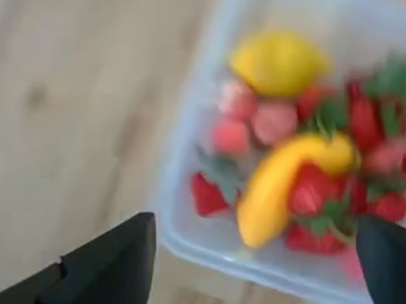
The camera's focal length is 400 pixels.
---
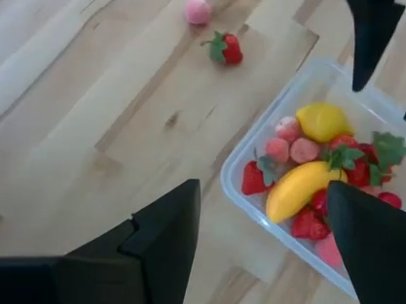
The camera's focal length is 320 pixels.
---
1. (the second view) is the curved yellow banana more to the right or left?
right
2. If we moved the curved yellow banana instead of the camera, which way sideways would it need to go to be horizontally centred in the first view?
left
